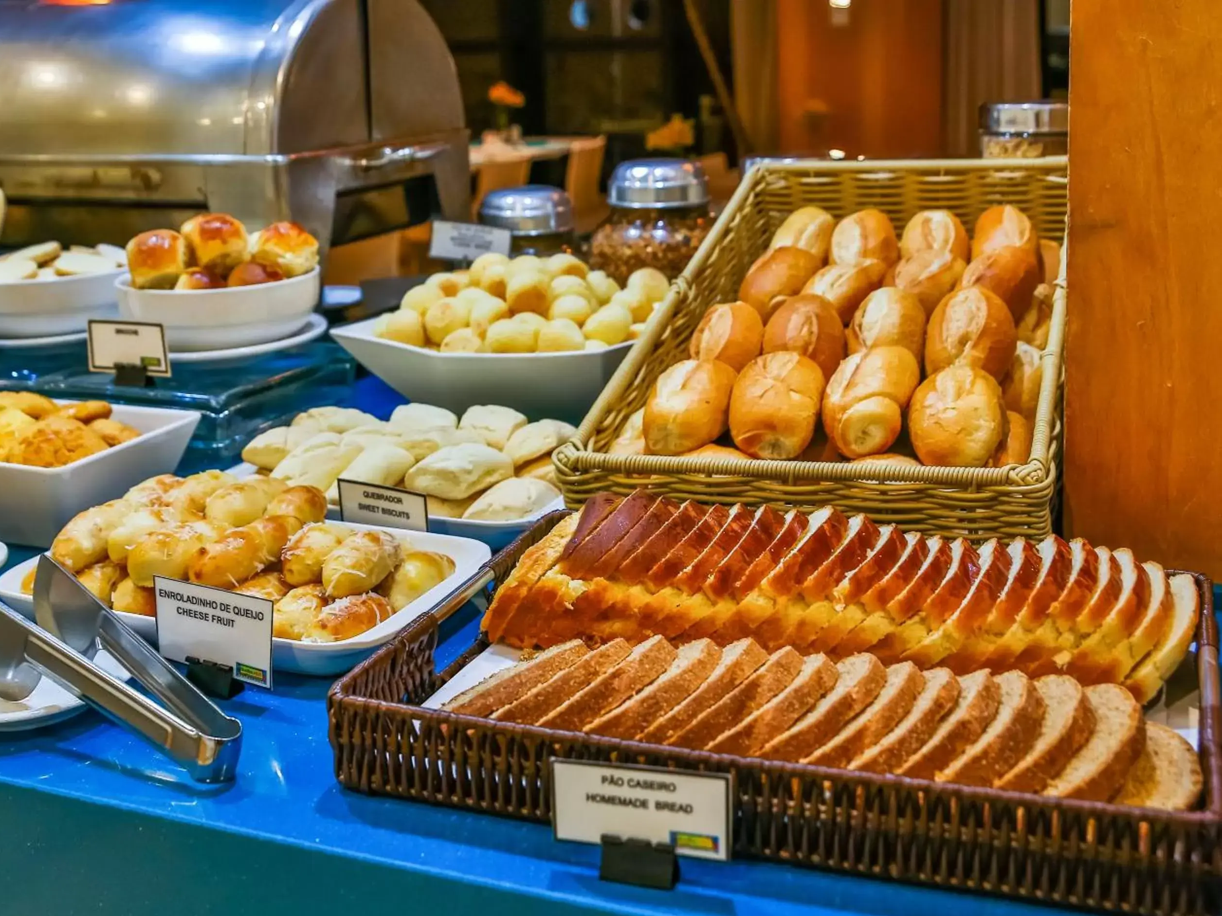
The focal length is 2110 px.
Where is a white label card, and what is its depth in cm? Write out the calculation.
Location: (643, 807)
Edge pixels: (554, 794), (729, 818)
Apparent size = sqrt((729 - 554)^2 + (818 - 794)^2) = 177 px
Real size ≈ 9.6 cm
Distance = focal length * real size / apparent size = 2110 * 9.6 / 177 = 114.4 cm
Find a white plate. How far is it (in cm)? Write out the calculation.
Location: (316, 651)
Edge pixels: (0, 598), (478, 572)
Apparent size = sqrt((478 - 0)^2 + (598 - 572)^2) = 479 px
Real size ≈ 31.8 cm
Distance = focal length * real size / apparent size = 2110 * 31.8 / 479 = 140.1 cm
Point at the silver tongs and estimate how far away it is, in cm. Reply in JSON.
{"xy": [75, 670], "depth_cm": 129.1}
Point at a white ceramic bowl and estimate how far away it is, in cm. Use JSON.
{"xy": [16, 485], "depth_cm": 165.3}
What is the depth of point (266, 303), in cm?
195.4
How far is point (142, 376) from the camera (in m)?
1.897
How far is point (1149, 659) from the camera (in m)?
1.235
